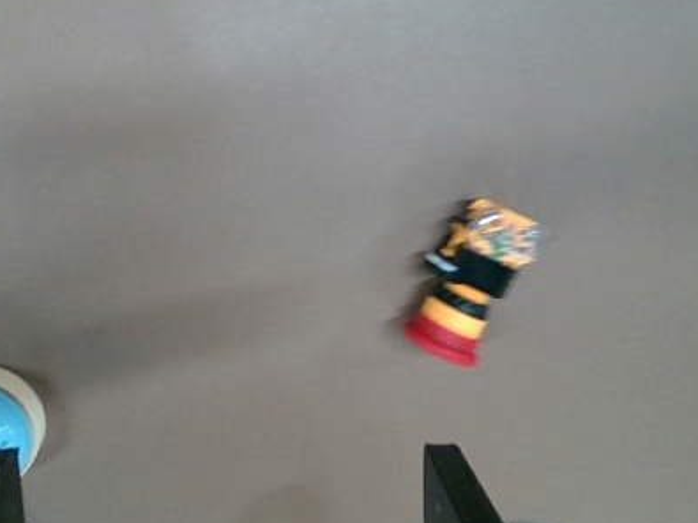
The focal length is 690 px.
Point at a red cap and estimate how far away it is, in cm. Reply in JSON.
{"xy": [437, 340], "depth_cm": 32.6}
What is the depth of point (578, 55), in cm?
32.4
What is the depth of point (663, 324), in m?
0.358
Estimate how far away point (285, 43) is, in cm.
31.6
